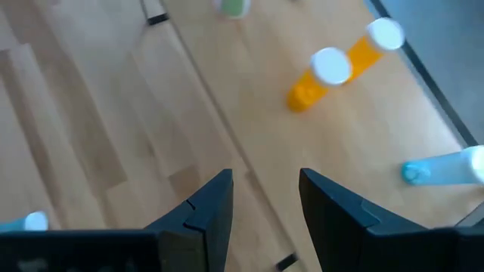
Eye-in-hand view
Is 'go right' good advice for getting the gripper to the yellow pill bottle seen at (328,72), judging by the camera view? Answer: yes
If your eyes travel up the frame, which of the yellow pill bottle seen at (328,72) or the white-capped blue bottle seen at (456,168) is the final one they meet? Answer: the yellow pill bottle
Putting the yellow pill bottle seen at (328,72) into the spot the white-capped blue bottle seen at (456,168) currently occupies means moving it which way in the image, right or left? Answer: right
